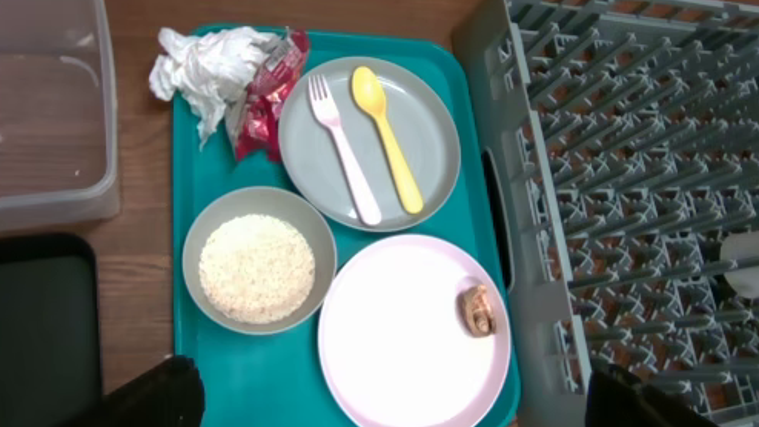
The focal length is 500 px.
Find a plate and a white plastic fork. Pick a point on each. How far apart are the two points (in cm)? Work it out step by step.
Plate: pixel (414, 374), depth ≈ 45.6 cm
White plastic fork: pixel (321, 99), depth ≈ 49.7 cm
Difference in the image plane ≈ 27.5 cm
Depth difference = 49.7 - 45.6 = 4.1 cm
Total distance = sqrt(difference in the image plane^2 + depth difference^2) = sqrt(27.5^2 + 4.1^2) = 27.8 cm
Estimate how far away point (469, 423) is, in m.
0.445
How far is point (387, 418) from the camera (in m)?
0.435
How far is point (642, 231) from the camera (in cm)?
57.1
